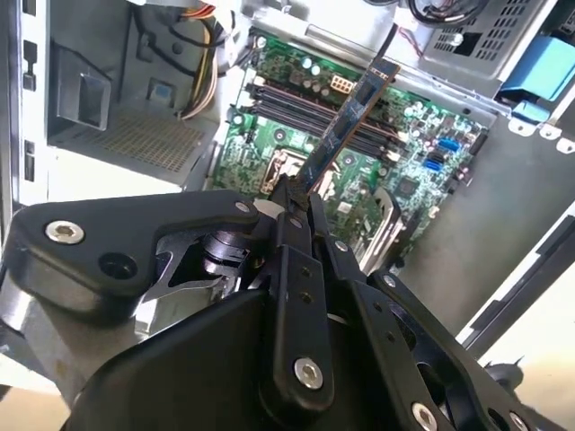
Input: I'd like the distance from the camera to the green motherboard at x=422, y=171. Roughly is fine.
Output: about 37 cm
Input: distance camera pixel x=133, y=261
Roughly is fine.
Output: about 7 cm
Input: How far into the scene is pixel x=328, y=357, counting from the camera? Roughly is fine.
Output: about 7 cm
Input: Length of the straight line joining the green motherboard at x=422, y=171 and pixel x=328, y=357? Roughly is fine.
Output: about 34 cm
